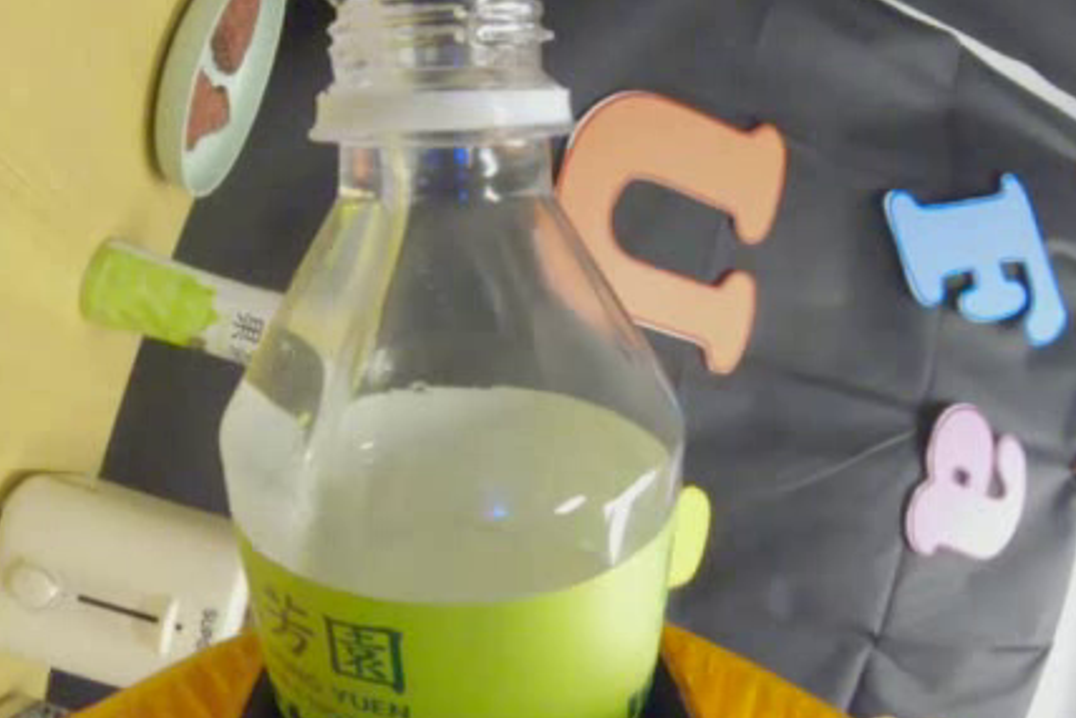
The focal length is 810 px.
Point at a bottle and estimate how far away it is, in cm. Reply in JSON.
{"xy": [447, 432], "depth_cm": 9.4}
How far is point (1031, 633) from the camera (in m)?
1.04
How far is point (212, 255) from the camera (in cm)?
79.2
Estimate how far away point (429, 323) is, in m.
0.10
